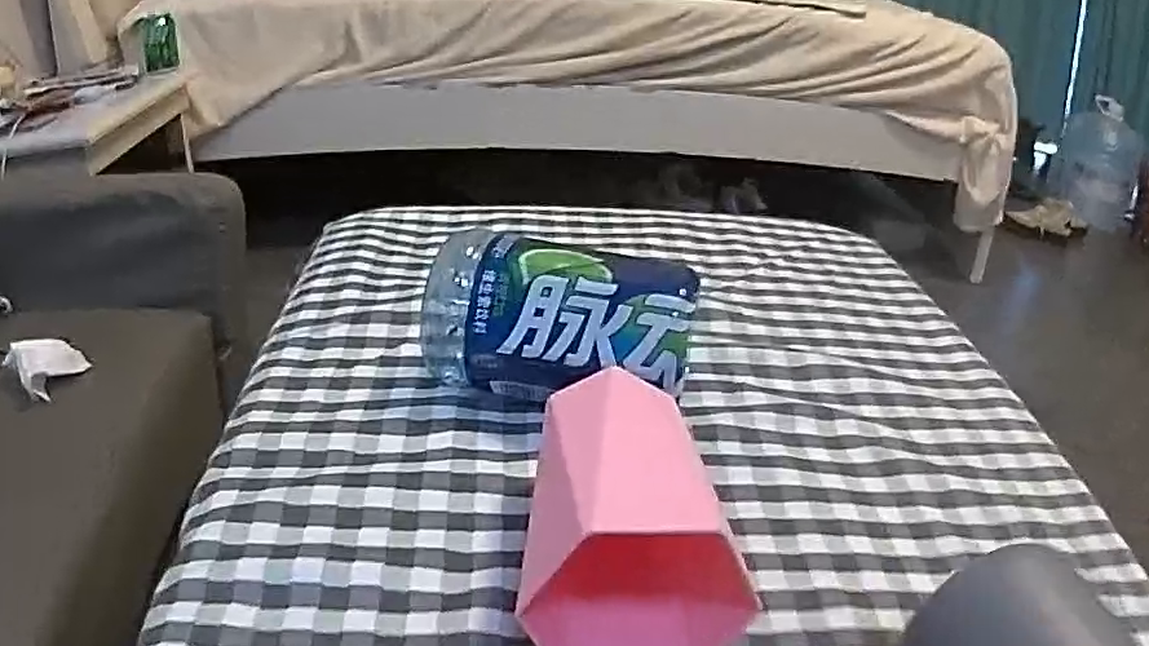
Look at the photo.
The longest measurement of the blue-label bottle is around 0.11 metres.
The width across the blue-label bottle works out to 0.07 metres.
